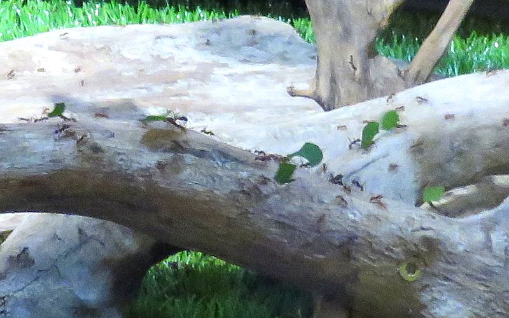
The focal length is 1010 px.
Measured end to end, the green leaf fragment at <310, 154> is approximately 1.8 centimeters.
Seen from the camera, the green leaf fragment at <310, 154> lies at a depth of 58.9 centimeters.
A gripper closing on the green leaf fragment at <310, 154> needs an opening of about 1.2 centimeters.
